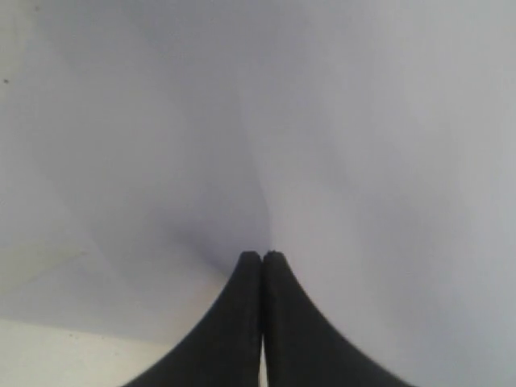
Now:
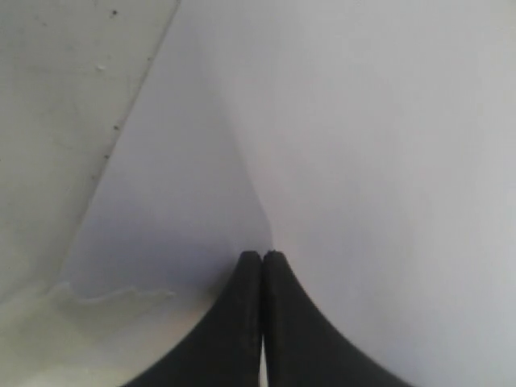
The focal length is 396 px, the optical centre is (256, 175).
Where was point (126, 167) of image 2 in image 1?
[26, 122]
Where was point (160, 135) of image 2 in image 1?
[62, 90]
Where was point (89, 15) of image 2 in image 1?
out of view
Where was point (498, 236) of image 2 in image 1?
[513, 214]
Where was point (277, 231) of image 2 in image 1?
[213, 196]
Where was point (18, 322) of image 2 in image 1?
out of view
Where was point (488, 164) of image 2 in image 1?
[494, 129]
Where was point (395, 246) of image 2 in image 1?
[367, 219]
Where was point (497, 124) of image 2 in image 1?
[505, 83]
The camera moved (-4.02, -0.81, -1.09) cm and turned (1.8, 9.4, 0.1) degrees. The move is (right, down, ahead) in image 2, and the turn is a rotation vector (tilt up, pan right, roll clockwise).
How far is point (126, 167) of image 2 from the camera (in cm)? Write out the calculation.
In image 1: (26, 122)
Lens distortion: small
With the camera's turn undone = (26, 122) rotated by (-1.8, -9.4, -0.1) degrees = (-70, 130)
Disparity in x = -70 − 126 = -196 px
Pixels from centre = -70 − 256 = -326 px
Depth = (focal length × move right − pixels from centre × move ahead) ÷ disparity = (396 × (-4.02) − (-326) × (-1.09)) ÷ (-196) = (-1591.92 − 355.34) ÷ (-196) = -1947.26 ÷ (-196) = 9.9 cm
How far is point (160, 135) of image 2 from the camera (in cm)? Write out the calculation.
In image 1: (62, 90)
Lens distortion: small
With the camera's turn undone = (62, 90) rotated by (-1.8, -9.4, -0.1) degrees = (-25, 95)
Disparity in x = -25 − 160 = -185 px
Pixels from centre = -25 − 256 = -281 px
Depth = (focal length × move right − pixels from centre × move ahead) ÷ disparity = (396 × (-4.02) − (-281) × (-1.09)) ÷ (-185) = (-1591.92 − 306.29) ÷ (-185) = -1898.21 ÷ (-185) = 10.3 cm
